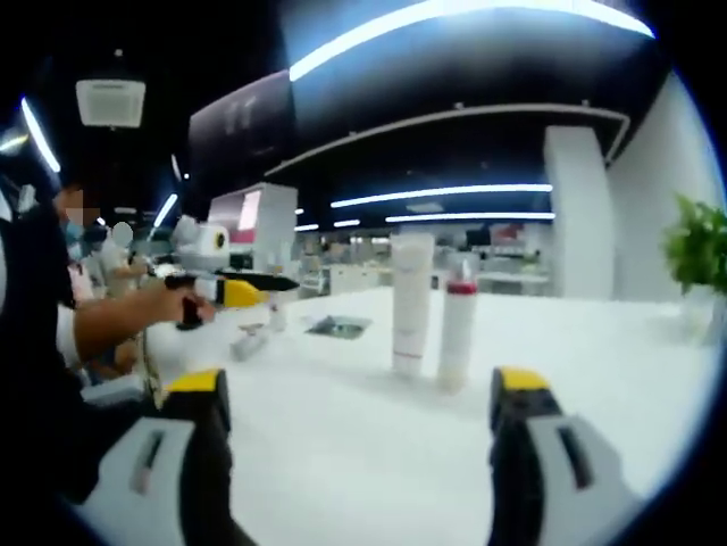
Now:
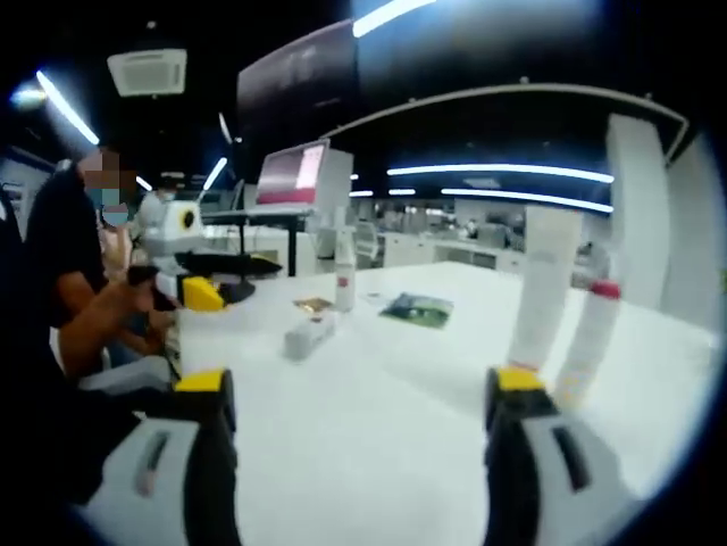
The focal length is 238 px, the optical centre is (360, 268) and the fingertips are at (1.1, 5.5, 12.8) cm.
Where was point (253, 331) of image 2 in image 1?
[207, 350]
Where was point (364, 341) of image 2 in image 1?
[293, 353]
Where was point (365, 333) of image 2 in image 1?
[294, 347]
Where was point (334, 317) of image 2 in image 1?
[266, 334]
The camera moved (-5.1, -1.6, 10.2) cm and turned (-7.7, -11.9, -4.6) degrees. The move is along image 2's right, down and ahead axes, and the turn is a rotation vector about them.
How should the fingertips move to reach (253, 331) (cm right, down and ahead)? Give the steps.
In image 1: (207, 350)
Lens distortion: too large to triangulate
Depth ≈ 30.1 cm
Right of the camera ≈ -15.0 cm
Down from the camera ≈ 8.8 cm
From the fingertips = (right, down, depth) - fingertips = (-15.0, 8.8, 30.1) - (1.1, 5.5, 12.8) = (-16.1, 3.3, 17.3) cm
Between the fingers? no
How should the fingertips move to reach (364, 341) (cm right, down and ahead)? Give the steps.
In image 1: (293, 353)
Lens distortion: too large to triangulate
Depth ≈ 30.7 cm
Right of the camera ≈ 0.4 cm
Down from the camera ≈ 9.7 cm
From the fingertips = (right, down, depth) - fingertips = (0.4, 9.7, 30.7) - (1.1, 5.5, 12.8) = (-0.7, 4.2, 17.9) cm
Between the fingers? no
